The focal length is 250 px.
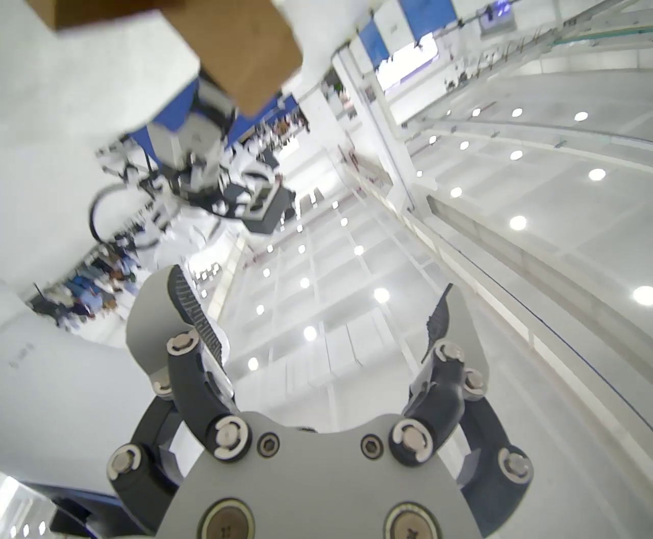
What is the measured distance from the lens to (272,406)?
614.5 centimetres

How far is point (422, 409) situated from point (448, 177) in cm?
772.1

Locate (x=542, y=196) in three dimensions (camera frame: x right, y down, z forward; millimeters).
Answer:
(4175, -1483, 4309)

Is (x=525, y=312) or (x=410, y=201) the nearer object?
(x=525, y=312)

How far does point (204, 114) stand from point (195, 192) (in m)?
0.087

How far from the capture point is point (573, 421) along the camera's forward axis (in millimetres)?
3430

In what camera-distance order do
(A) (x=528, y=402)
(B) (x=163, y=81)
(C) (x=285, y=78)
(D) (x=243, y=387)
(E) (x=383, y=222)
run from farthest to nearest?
1. (E) (x=383, y=222)
2. (D) (x=243, y=387)
3. (A) (x=528, y=402)
4. (B) (x=163, y=81)
5. (C) (x=285, y=78)

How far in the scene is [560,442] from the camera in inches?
134.33

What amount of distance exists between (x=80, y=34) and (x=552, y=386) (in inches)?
235.91

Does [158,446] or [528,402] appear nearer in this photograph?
[158,446]

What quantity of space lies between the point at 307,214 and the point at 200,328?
9.417 m

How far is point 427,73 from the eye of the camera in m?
5.840

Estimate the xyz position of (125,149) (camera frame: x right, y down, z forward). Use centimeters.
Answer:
(-230.1, -151.6, 277.7)

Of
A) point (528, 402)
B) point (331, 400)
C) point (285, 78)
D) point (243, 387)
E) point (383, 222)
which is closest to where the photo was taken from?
point (285, 78)

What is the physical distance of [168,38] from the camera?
1.107 feet

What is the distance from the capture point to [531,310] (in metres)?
4.121

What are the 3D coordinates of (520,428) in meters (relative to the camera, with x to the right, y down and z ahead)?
(3.446, 2.590, 3.882)

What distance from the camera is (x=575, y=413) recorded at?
3461 mm

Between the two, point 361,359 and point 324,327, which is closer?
point 361,359

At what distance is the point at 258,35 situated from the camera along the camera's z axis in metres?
0.167

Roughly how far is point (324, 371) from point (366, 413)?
4.474 feet

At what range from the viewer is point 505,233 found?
453.5 centimetres

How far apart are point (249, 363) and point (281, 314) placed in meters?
1.713
